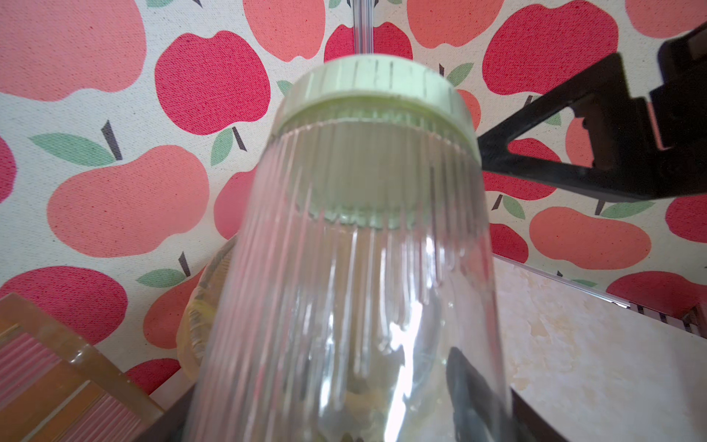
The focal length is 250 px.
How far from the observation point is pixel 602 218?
1.600ft

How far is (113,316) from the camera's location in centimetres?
35.9

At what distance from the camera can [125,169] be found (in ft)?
1.091

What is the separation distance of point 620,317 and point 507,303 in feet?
0.628

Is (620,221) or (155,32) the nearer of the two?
(155,32)

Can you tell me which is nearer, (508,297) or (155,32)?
(155,32)

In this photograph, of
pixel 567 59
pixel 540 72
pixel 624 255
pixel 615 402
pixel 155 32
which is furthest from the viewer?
pixel 624 255

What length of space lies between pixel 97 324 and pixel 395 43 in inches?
28.82

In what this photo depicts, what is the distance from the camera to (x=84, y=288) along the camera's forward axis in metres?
0.325

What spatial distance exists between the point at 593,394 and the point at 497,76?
525 mm

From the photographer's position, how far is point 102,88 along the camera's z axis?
0.299 meters

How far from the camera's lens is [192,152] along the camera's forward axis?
394mm

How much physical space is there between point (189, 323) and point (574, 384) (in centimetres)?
53.3

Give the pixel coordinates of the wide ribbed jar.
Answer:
(356, 287)

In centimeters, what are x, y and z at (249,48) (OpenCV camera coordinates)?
(-17.1, -27.1, 42.5)

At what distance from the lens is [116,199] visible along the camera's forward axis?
1.087 ft

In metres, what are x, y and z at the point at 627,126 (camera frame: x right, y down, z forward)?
(0.114, -0.034, 0.101)

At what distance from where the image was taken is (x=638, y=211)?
45.2 cm
